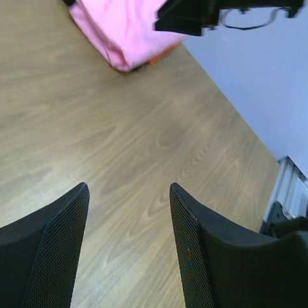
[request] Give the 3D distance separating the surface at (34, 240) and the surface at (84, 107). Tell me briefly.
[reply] My estimate is 0.335 meters.
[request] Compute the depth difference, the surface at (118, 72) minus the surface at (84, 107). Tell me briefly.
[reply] Roughly 0.095 meters farther from the camera.
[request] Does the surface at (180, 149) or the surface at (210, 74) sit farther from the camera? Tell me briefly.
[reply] The surface at (210, 74) is further away.
